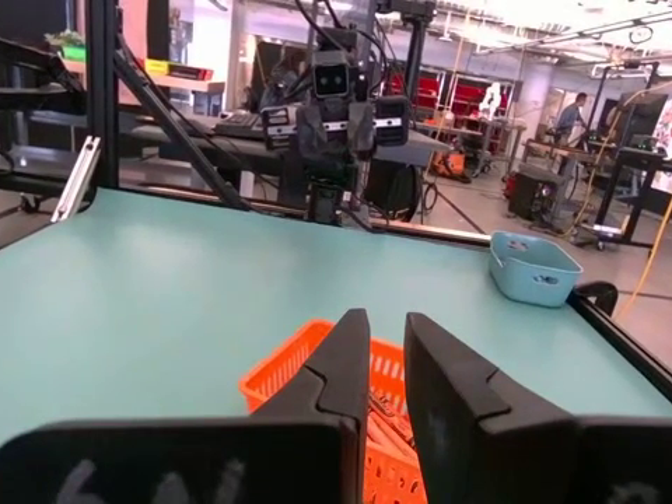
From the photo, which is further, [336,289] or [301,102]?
[301,102]

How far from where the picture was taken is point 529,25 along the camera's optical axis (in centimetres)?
385.5

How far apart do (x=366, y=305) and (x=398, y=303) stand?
1.60 inches

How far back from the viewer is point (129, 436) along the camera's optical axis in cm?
3.8

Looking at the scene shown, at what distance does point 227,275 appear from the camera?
519 millimetres

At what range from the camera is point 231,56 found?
3304 mm

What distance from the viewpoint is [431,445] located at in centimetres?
8.1

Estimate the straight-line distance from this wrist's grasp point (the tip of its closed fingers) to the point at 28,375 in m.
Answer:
0.318

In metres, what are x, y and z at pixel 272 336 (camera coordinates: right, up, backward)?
(-0.057, -0.076, -0.415)

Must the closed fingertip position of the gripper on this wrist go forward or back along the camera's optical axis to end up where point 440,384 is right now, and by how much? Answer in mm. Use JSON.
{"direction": "back", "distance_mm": 34}

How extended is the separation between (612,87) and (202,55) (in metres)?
3.350

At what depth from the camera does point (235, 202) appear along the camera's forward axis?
765mm

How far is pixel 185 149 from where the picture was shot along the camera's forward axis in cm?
74.9

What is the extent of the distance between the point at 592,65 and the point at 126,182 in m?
4.279

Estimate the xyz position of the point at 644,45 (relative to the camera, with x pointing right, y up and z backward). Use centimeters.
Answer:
(249.6, 167.0, -365.9)

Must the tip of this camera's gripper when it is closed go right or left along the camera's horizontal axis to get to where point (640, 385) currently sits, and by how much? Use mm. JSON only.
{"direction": "right", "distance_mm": 274}

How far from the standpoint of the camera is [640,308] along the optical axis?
250.3 centimetres

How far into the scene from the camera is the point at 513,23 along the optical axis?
386.2 centimetres

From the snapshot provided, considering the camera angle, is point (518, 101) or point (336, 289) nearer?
point (336, 289)

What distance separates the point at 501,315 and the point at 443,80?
3903 mm

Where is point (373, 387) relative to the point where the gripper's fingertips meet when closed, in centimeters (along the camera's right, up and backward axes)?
(1.6, -8.2, -23.3)

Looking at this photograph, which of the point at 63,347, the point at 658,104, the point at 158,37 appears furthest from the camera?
the point at 658,104

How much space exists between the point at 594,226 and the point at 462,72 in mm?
1733

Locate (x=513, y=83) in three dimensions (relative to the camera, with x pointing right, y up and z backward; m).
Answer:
(1.568, 1.493, -4.039)

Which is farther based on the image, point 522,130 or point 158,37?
point 522,130

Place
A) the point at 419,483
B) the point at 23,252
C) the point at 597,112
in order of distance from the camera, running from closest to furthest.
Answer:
1. the point at 419,483
2. the point at 23,252
3. the point at 597,112

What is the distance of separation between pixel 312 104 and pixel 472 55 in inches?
158.22
